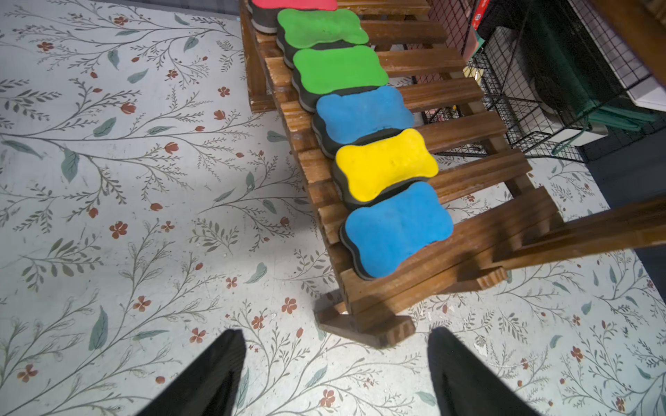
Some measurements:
By how much does the camera's distance to point <466, 324> exceed its distance to point <367, 152>?
15.7 cm
Please tell me the depth of point <398, 177> as seen from the camera.
14.9 cm
If you measured from the camera, would point <197, 348> or point <583, 308> be closer?
point <197, 348>
Where along the depth axis is point <595, 272>, counting from the camera?
39.8 cm
I want to know how far point <197, 348> is from point <398, 177>.
24.4 cm
Would you say point <115, 173> lies more than 48 cm from where the camera is? Yes or no?
no
